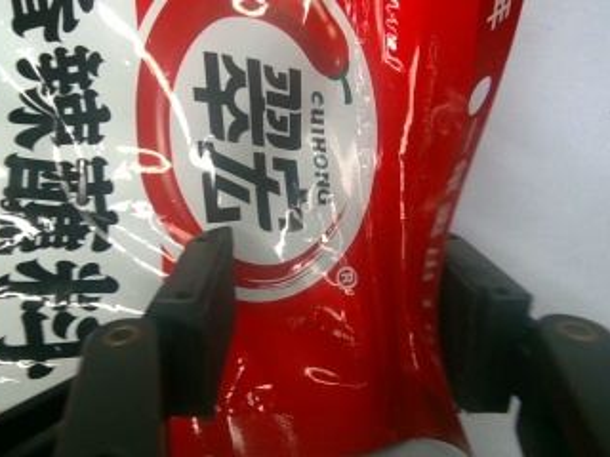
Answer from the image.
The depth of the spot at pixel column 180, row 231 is 0.09 meters.
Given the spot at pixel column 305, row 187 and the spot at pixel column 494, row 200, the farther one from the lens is the spot at pixel column 494, row 200.
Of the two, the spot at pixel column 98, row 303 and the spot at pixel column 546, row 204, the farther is the spot at pixel column 546, row 204.
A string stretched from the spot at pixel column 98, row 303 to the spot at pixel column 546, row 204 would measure 0.12 meters.
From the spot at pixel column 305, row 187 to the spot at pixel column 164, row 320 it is 0.04 meters.
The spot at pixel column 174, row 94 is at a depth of 0.09 meters.
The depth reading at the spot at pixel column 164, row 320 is 0.07 meters.
